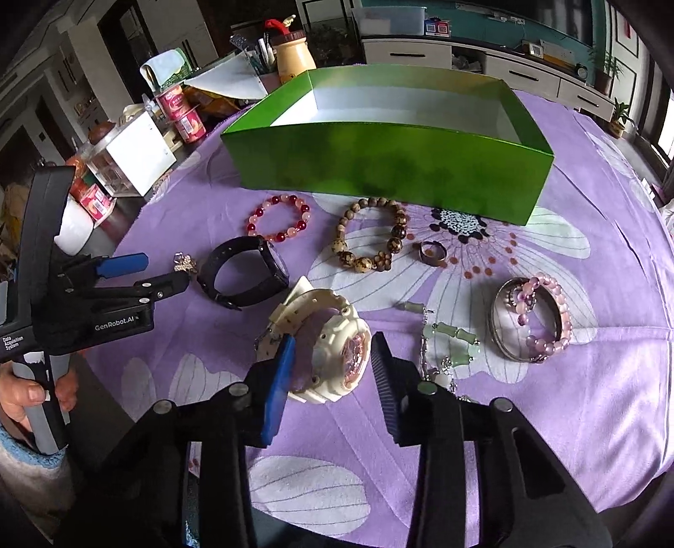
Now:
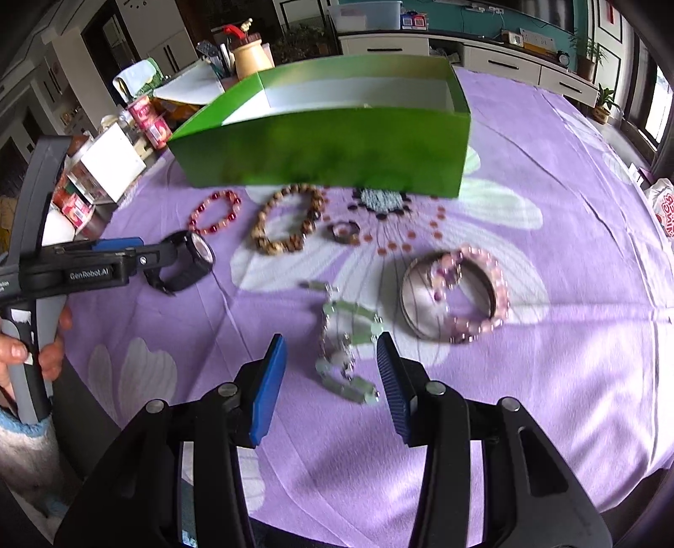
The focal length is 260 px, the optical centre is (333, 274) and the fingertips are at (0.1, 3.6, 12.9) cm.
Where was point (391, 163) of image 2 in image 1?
[464, 186]
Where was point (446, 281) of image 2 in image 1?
[527, 307]
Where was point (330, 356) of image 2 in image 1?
[434, 378]
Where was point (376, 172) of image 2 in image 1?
[451, 193]
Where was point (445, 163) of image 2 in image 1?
[518, 192]
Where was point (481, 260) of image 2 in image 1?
[550, 287]
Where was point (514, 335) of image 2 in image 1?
[574, 354]
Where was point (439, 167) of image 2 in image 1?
[512, 196]
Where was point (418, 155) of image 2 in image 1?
[491, 181]
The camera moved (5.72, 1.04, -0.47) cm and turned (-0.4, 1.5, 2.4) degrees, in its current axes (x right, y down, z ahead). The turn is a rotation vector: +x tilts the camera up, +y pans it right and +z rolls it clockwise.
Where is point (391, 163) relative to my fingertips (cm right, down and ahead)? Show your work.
In image 1: (464, 186)
Lens distortion: too large to triangulate
Depth ~ 17.4 cm
Right of the camera ~ 4.2 cm
Down from the camera ~ -8.0 cm
Offset = (right, down, depth) - fingertips = (4.2, -8.0, 17.4) - (0.1, 3.6, 12.9) = (4.1, -11.6, 4.5) cm
Would the fingertips close on that exact spot? no
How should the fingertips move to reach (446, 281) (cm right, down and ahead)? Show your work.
In image 1: (527, 307)
Lens distortion: too large to triangulate
Depth ~ 14.4 cm
Right of the camera ~ 6.7 cm
Down from the camera ~ 0.5 cm
Offset = (right, down, depth) - fingertips = (6.7, 0.5, 14.4) - (0.1, 3.6, 12.9) = (6.6, -3.1, 1.5) cm
Would the fingertips close on that exact spot? no
